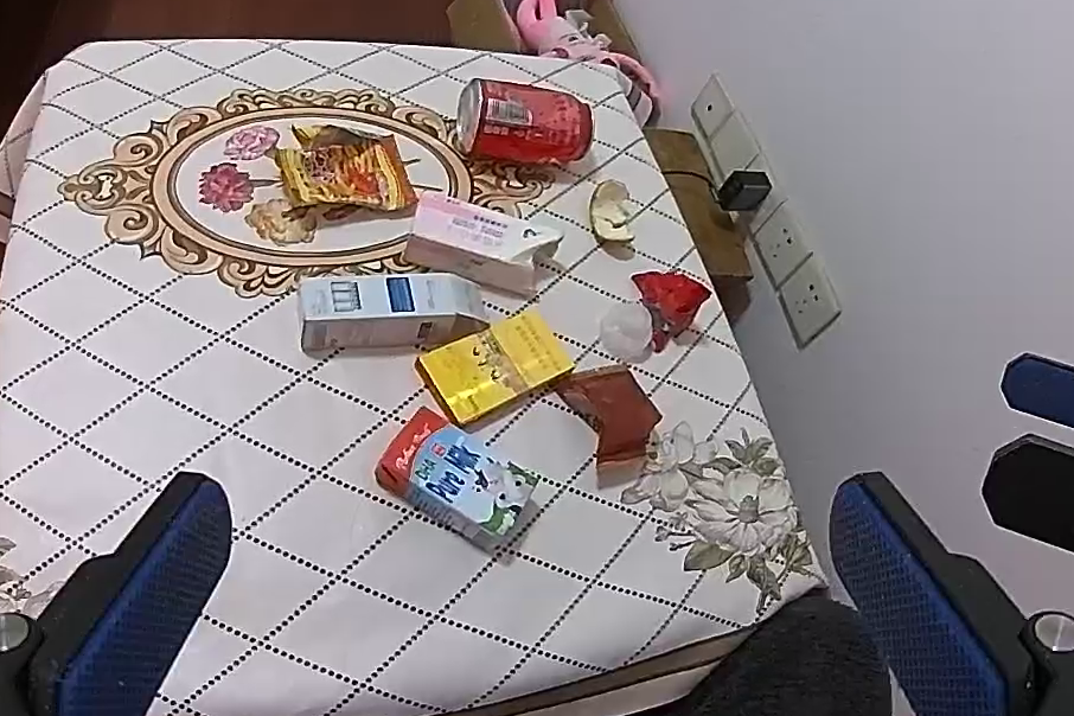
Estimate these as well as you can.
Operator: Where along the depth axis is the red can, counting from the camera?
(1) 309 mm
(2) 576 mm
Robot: 2
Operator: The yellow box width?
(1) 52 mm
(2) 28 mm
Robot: 1
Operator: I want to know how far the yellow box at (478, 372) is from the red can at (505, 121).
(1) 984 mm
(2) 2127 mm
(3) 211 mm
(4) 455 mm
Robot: 3
